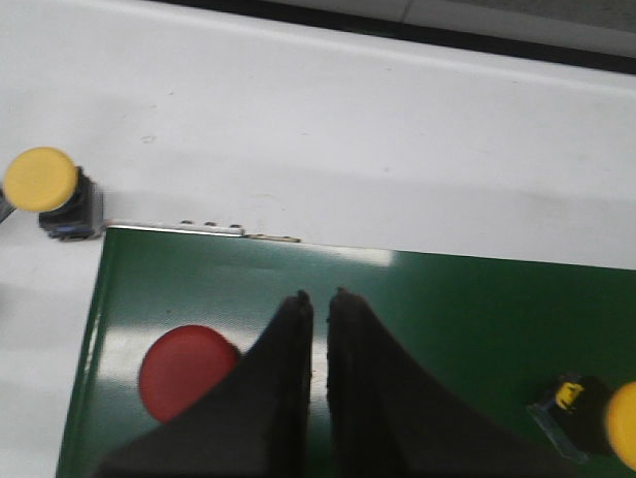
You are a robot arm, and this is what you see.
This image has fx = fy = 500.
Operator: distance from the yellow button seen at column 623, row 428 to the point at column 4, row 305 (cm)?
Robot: Roughly 35.5 centimeters.
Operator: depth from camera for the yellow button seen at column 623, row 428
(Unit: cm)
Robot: Roughly 23.3 centimeters.
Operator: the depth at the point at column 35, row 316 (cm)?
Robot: Roughly 33.1 centimeters.
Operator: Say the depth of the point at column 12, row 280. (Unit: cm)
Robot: Roughly 33.5 centimeters.
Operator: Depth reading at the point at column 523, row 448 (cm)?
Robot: Roughly 6.1 centimeters.
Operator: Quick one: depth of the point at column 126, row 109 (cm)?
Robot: Roughly 37.2 centimeters.
